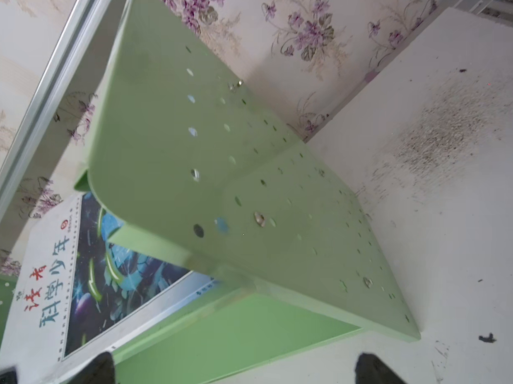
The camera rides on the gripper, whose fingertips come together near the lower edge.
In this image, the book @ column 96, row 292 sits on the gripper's left.
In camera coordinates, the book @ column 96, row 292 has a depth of 21.2 cm.
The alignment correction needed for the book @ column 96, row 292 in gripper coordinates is 10.3 cm to the left and 6.0 cm down.
